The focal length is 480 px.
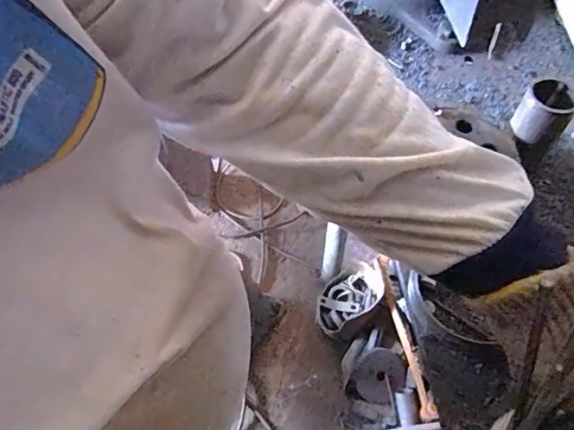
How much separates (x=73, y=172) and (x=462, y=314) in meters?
0.287

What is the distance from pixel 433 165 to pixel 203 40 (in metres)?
0.131

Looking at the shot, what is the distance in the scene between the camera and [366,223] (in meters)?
0.275

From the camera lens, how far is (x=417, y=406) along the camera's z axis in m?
1.081

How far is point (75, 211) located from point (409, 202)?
0.170 meters

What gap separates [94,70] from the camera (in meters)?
0.206

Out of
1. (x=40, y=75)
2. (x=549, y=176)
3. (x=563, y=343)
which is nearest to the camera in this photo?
(x=40, y=75)

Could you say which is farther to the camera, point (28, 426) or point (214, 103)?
point (214, 103)

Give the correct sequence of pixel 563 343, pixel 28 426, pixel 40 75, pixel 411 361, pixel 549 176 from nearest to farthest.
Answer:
pixel 40 75 < pixel 28 426 < pixel 563 343 < pixel 549 176 < pixel 411 361

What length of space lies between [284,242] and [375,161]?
117.2 centimetres

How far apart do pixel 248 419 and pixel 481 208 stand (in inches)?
42.11

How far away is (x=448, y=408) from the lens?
1.106 feet

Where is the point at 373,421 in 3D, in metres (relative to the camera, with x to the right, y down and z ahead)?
(0.199, 0.473, 1.107)

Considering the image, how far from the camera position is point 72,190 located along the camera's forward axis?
233 mm

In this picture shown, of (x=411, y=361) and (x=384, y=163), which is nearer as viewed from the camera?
(x=384, y=163)

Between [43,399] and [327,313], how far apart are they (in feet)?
3.472

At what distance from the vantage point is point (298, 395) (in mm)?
1195

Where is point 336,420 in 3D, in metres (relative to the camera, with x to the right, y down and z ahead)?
(0.117, 0.484, 1.137)

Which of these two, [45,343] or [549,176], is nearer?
[45,343]

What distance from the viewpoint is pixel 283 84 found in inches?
9.86

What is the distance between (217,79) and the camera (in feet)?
0.825

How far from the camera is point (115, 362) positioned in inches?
9.13

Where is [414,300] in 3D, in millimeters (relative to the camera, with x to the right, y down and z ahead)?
(98, 66, 371)
